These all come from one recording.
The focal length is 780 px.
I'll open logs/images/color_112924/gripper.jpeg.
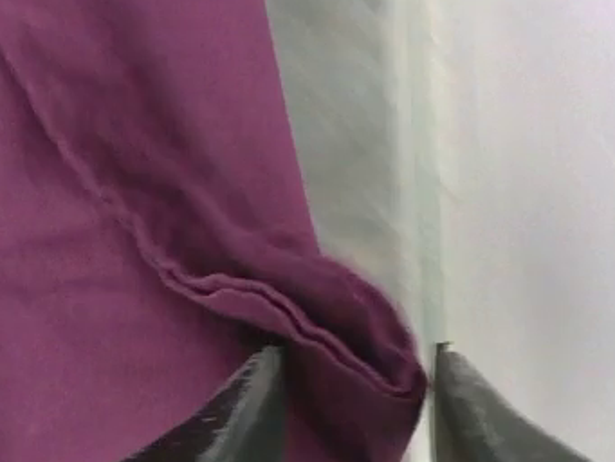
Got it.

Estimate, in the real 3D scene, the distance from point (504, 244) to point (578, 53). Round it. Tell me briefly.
Roughly 10 centimeters.

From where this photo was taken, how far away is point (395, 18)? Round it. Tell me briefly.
Somewhere near 41 centimeters.

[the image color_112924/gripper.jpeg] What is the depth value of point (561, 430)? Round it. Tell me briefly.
34 centimeters, roughly.

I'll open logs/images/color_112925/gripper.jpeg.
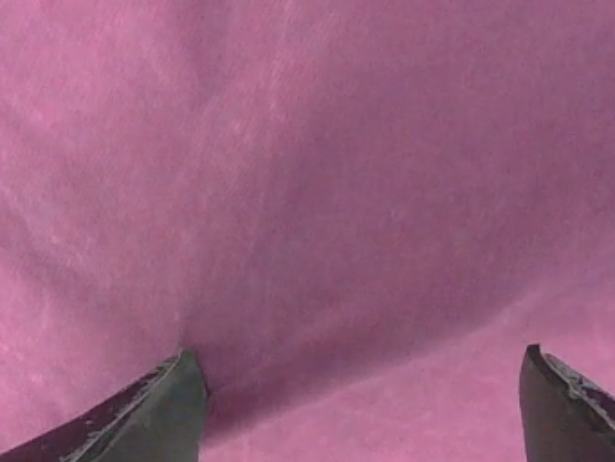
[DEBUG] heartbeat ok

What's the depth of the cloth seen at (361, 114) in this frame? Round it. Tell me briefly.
Depth: 13 centimeters.

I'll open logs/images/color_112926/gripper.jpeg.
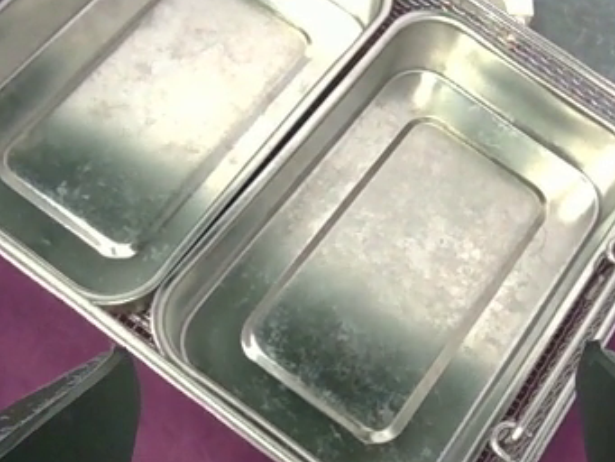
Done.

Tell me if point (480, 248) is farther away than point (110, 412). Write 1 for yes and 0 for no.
1

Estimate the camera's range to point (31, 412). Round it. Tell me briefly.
About 11 centimeters from the camera.

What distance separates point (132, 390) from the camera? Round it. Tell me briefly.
Point (132, 390) sits about 15 centimeters away.

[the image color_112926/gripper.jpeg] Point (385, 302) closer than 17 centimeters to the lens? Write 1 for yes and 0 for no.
0

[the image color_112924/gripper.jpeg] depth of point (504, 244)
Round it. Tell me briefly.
I'd estimate 38 centimeters.

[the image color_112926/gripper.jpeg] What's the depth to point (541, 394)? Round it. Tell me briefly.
Roughly 33 centimeters from the viewpoint.

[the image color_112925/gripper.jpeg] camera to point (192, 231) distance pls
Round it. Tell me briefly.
I'd estimate 13 centimeters.

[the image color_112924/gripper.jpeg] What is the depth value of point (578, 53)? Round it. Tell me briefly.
34 centimeters or so.

